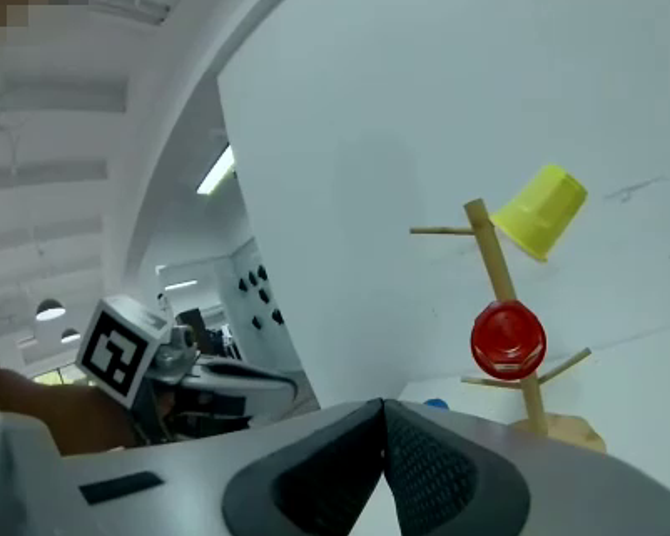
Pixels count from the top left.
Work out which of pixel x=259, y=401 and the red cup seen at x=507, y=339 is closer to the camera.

The red cup seen at x=507, y=339.

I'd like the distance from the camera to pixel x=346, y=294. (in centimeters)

70.1 cm.

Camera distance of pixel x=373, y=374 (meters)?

0.687 m.

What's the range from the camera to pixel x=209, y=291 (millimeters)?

4635 mm.

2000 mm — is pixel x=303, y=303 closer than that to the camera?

Yes.

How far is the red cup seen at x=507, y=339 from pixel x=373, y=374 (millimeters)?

597 mm.

